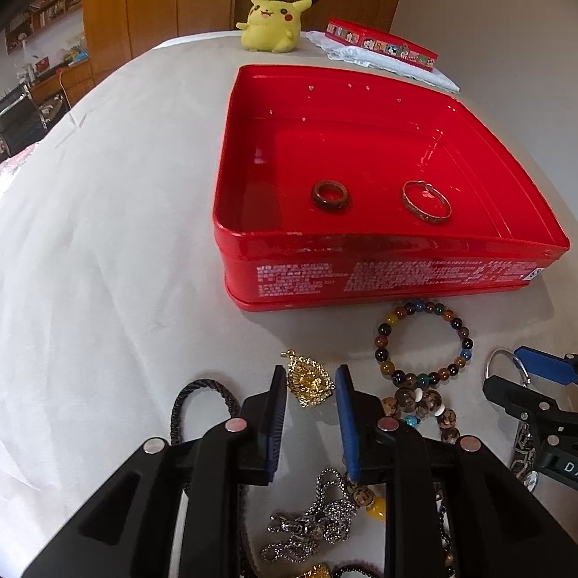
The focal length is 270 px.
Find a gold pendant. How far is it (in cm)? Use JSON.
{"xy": [309, 383], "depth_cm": 13.4}
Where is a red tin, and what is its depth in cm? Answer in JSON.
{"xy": [399, 271], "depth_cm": 13.1}
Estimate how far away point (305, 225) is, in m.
0.18
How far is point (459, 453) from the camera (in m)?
0.06
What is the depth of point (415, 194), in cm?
21.8
